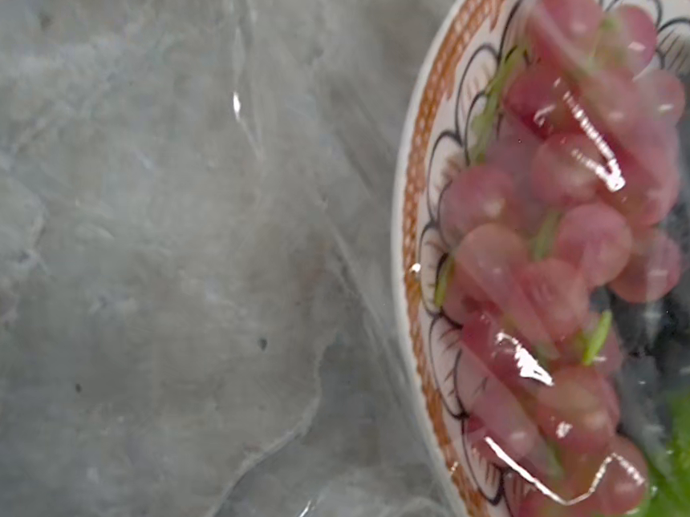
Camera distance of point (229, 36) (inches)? It's 5.7 inches away.
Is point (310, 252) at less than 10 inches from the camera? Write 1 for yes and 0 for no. 1
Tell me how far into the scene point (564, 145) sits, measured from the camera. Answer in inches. Roughly 5.1 inches.
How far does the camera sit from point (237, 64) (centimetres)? That's 14.5 centimetres.
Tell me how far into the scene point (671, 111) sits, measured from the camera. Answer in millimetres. Its depth is about 146 millimetres.
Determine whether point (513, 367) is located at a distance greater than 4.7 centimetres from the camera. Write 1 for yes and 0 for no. 1
